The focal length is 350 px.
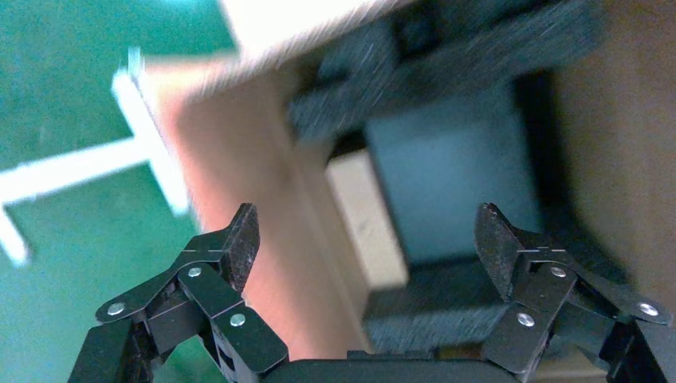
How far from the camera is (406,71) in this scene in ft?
0.928

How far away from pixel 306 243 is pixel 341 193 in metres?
0.097

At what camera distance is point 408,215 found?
46.6 cm

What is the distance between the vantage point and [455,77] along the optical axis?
0.278 metres

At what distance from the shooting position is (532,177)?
43.9 cm

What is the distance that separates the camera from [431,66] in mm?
278

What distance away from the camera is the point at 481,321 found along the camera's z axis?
365mm

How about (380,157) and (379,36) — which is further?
(380,157)

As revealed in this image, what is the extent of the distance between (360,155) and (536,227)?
0.243 metres

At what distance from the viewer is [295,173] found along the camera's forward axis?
0.345 meters

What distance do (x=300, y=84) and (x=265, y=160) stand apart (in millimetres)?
80

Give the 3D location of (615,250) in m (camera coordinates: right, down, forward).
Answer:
(0.273, 0.054, 0.339)

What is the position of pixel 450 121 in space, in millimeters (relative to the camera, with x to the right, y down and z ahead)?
(135, -90, 419)

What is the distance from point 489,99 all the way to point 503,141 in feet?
0.179

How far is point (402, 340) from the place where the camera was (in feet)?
1.329

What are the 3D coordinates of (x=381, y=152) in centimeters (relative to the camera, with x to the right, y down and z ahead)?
(5.5, -5.6, 44.9)

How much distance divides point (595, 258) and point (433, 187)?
0.188 m

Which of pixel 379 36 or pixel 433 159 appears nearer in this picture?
pixel 379 36

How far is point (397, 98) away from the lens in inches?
11.54

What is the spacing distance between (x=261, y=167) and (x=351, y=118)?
0.090m

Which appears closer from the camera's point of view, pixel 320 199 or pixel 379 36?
pixel 379 36
